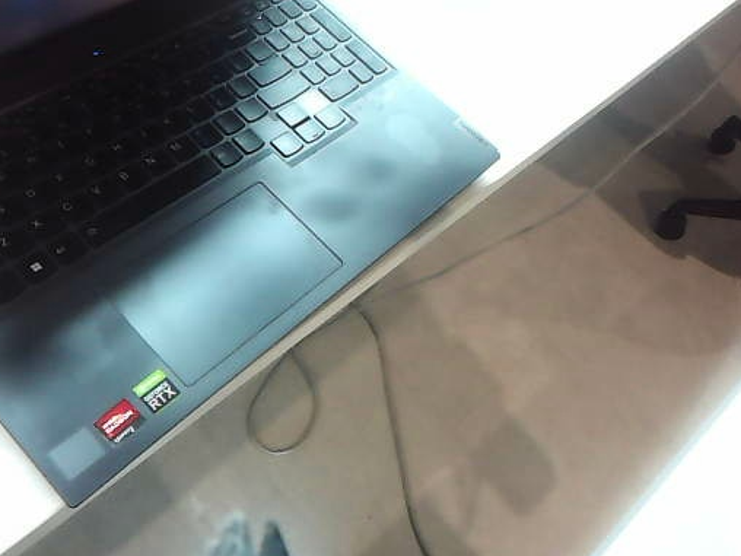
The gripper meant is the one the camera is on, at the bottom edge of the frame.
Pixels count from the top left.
- Is the arm lined up on the touchpad at (228, 279), give or take 2 inches? (yes/no)
- No.
- Is the arm lined up on the keypad at (99, 148), give or take 2 inches? (yes/no)
- No.
- How far does the arm still need to advance before the fingertips are even with the keypad at (99, 148)?
- 12.6 inches.
